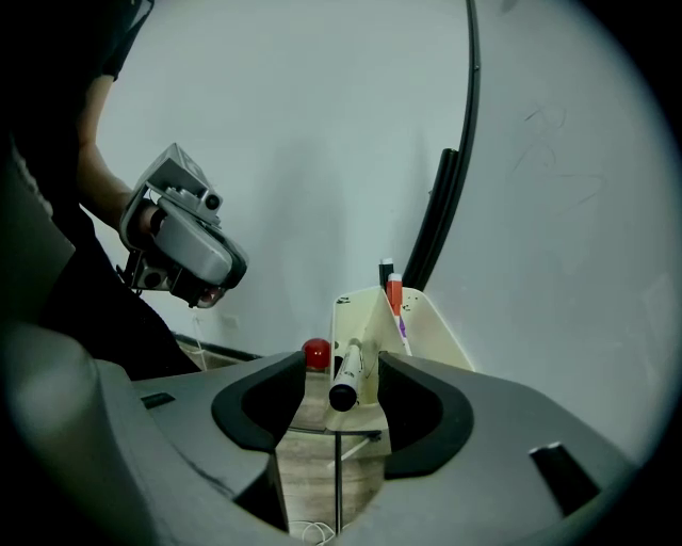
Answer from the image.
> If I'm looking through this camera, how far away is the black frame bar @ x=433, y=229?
The black frame bar @ x=433, y=229 sits about 16.3 cm away.
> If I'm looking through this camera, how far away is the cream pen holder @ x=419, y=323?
The cream pen holder @ x=419, y=323 sits about 16.8 cm away.
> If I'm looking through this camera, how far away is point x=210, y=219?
Point x=210, y=219 sits about 14.5 cm away.
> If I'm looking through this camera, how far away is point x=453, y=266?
Point x=453, y=266 sits about 13.6 cm away.
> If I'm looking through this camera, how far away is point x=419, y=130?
Point x=419, y=130 sits about 41.2 cm away.
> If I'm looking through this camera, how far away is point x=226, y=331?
Point x=226, y=331 sits about 73.7 cm away.
